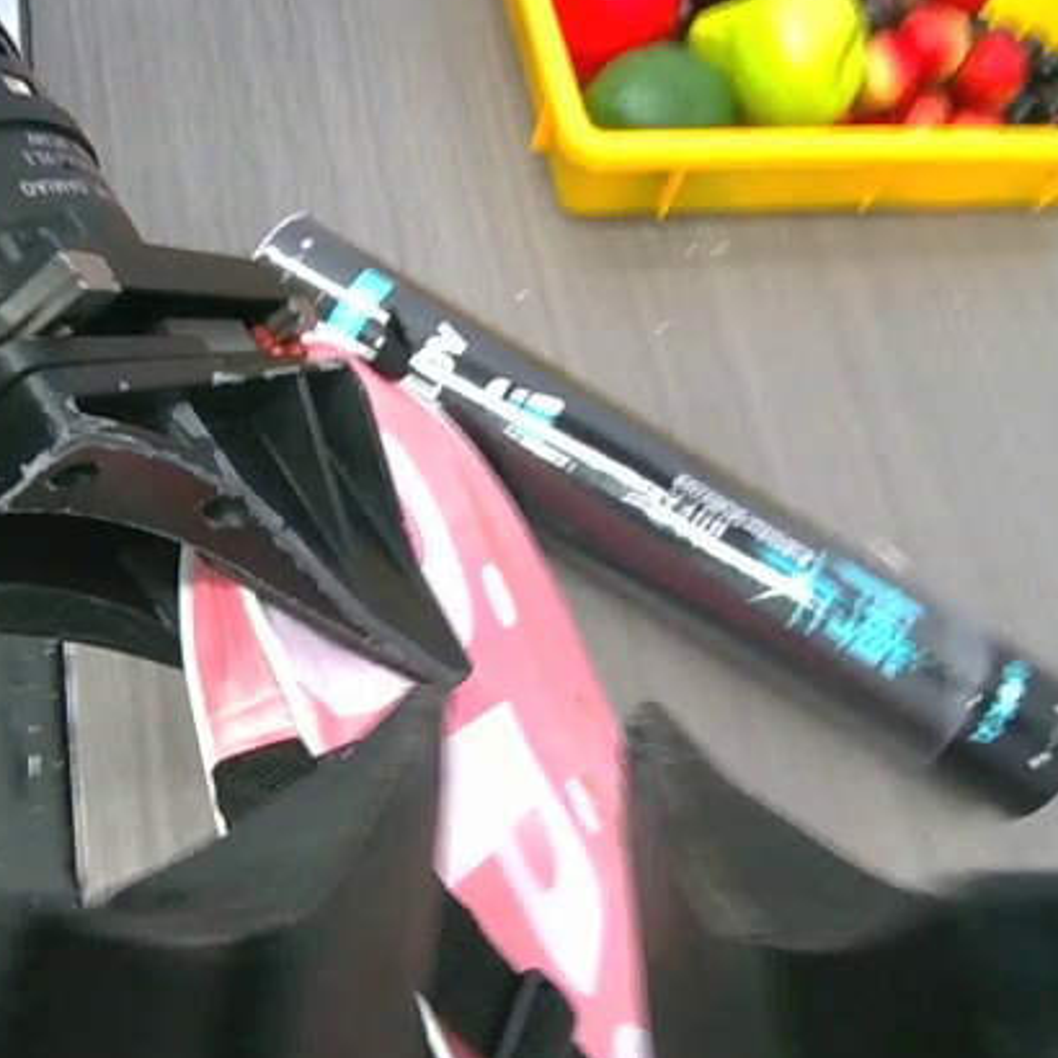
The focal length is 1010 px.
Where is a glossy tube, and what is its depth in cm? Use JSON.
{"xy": [592, 476], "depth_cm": 40.7}
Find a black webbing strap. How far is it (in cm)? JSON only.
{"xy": [512, 1018], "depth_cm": 20.0}
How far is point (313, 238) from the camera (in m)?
0.404
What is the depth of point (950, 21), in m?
0.534
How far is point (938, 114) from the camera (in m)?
0.552
